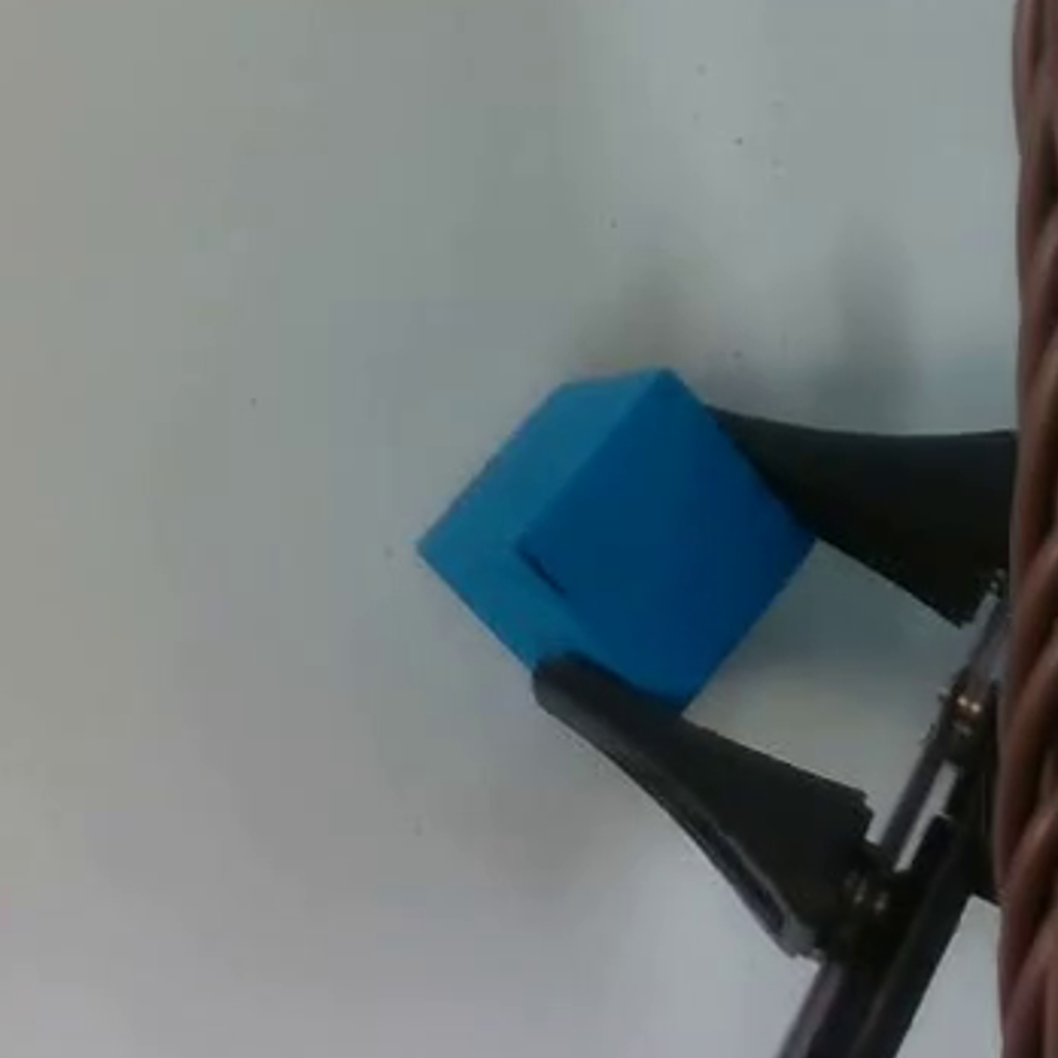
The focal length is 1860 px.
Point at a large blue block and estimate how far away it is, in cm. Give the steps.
Location: (621, 539)
Edge pixels: (516, 436), (729, 648)
Size in the image = sqrt((729 - 516)**2 + (648 - 436)**2) = 301 px
Physical size ~ 6.3 cm
Distance from the camera = focal length * physical size / size in the image = 1860 * 6.3 / 301 = 38.9 cm
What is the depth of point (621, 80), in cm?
40.9
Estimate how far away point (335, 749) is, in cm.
38.0
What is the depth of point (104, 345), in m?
0.360
